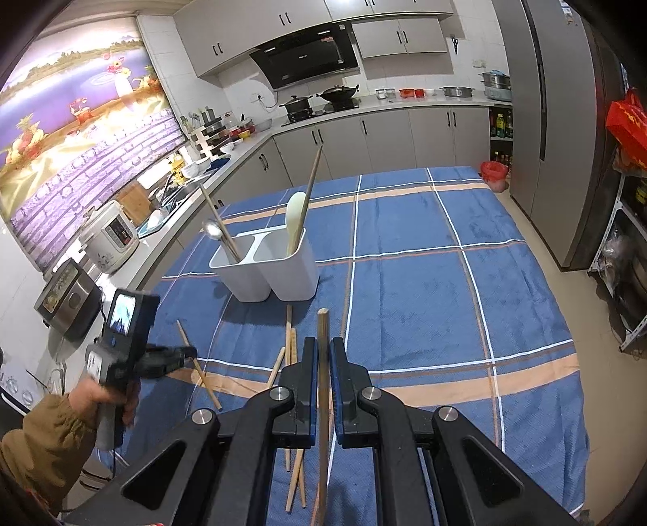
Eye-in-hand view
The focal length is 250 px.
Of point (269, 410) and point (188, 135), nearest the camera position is point (269, 410).
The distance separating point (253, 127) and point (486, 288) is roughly two hundred seventy-one centimetres.
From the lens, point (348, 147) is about one hundred ninety-five centimetres away.
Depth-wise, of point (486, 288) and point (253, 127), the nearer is point (486, 288).
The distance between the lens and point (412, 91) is one hundred seventy-two centimetres.
